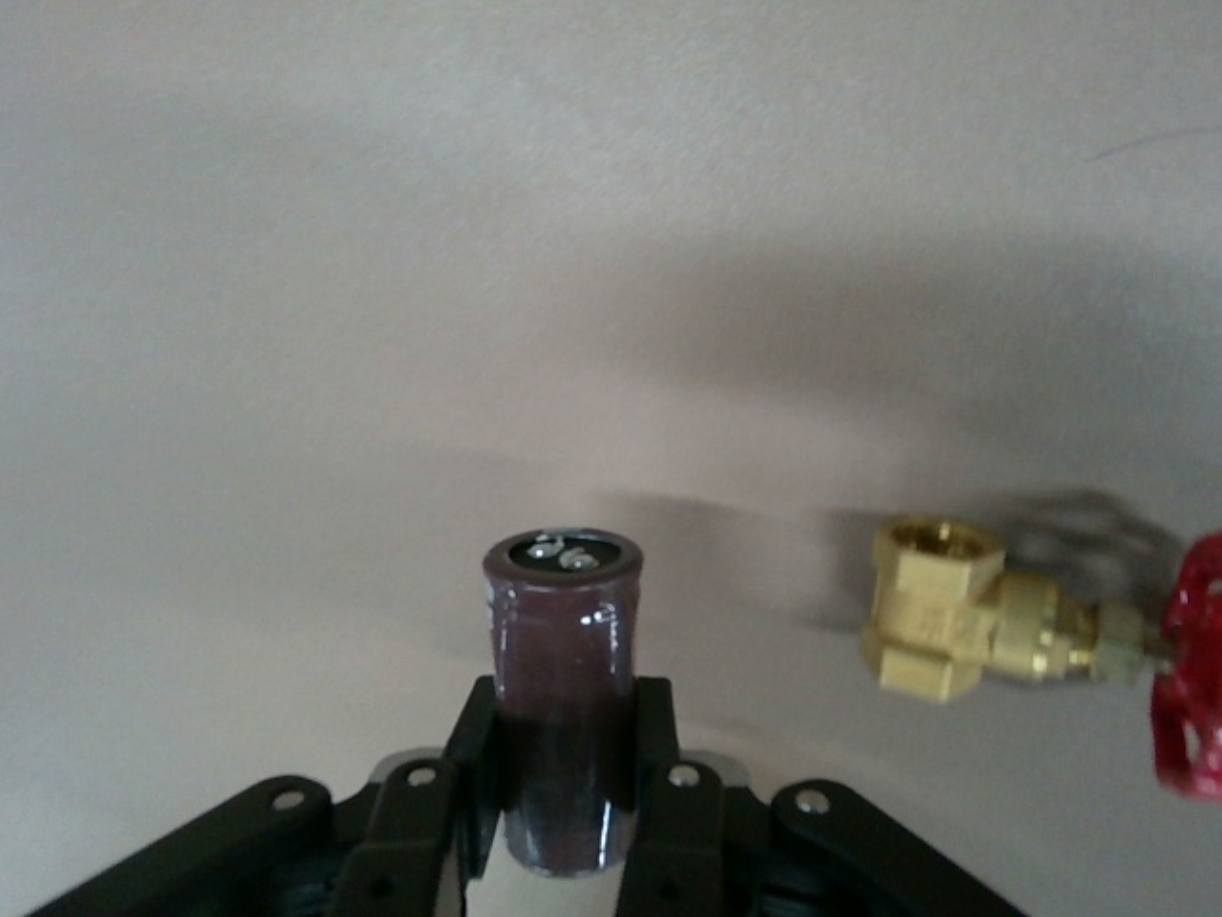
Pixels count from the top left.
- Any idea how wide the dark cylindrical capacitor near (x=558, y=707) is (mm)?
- 25 mm
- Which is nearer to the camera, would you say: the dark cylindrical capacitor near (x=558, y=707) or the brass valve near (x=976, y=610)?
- The closer one is the dark cylindrical capacitor.
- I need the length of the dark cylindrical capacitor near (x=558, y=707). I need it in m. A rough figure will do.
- Approximately 0.07 m.
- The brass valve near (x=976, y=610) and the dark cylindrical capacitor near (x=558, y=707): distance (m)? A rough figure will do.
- Somewhere around 0.09 m.
